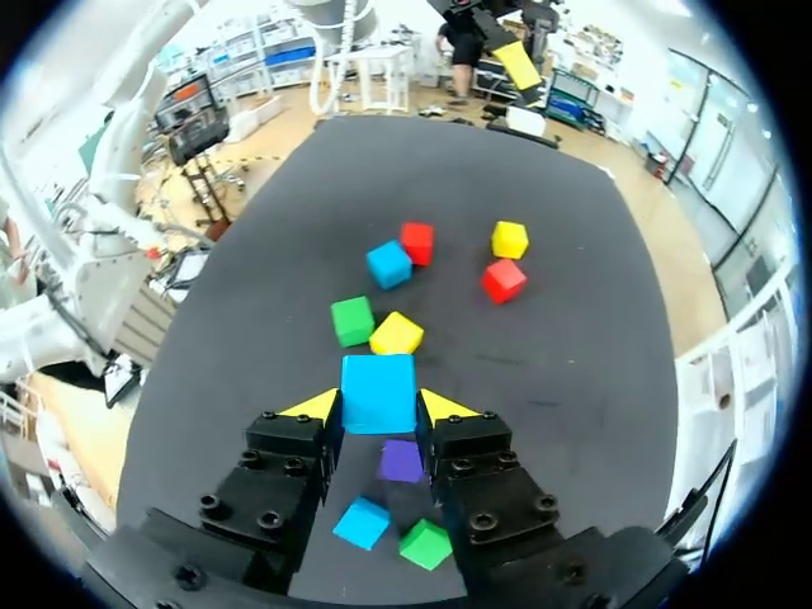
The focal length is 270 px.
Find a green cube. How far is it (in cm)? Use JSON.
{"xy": [353, 320], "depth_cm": 22.0}
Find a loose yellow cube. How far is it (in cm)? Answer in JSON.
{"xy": [396, 334], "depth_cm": 21.3}
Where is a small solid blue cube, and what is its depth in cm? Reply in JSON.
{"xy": [377, 393], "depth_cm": 9.9}
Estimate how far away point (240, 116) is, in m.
2.002
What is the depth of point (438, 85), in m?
2.779
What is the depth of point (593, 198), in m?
0.362
